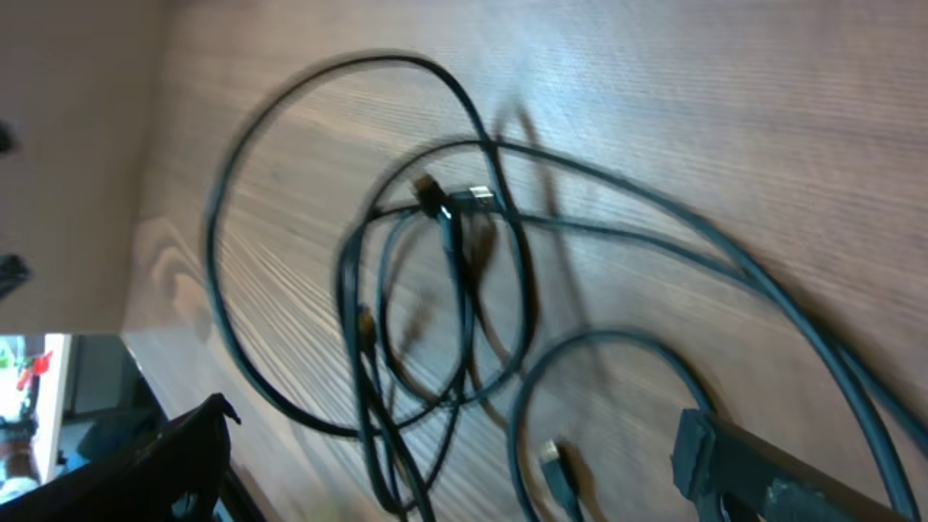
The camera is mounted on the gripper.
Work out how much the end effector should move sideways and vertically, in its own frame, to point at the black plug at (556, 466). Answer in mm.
Aligning the claw with the black plug at (556, 466) in the tool frame takes 48 mm to the right and 118 mm down.
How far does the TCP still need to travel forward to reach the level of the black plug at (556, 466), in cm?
The black plug at (556, 466) is 9.8 cm ahead.
